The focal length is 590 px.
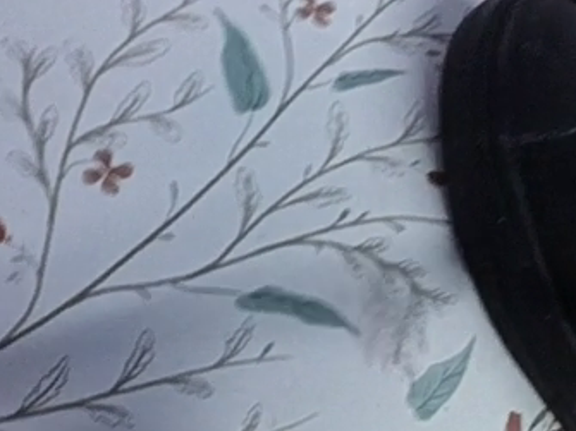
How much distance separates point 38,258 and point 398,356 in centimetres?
10.0

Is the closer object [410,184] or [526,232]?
[526,232]

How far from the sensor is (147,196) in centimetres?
14.9

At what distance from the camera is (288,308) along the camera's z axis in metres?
0.154

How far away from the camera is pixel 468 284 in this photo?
0.177 metres

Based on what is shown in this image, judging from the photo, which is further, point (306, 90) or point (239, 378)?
point (306, 90)

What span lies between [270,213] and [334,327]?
0.035 m

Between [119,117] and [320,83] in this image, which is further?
[320,83]

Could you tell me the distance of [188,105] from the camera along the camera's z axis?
16.0 cm

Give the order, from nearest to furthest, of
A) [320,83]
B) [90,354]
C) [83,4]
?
[90,354] → [83,4] → [320,83]

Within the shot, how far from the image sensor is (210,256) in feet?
0.495

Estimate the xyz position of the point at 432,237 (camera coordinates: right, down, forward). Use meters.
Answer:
(0.044, 0.007, 0.177)

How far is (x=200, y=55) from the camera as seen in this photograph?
0.165m

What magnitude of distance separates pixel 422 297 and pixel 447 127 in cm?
5.4

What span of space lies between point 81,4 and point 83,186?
55mm

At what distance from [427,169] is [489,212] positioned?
1.10 inches

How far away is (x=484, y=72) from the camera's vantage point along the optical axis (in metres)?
0.165

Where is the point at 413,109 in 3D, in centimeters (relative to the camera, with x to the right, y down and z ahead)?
(4.1, -3.5, 18.8)

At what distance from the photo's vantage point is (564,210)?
156 mm

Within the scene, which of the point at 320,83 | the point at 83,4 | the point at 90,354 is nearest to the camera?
the point at 90,354

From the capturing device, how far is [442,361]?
0.546ft

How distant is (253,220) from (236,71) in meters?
0.045

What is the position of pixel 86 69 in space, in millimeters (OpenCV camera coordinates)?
(-56, -40, 152)
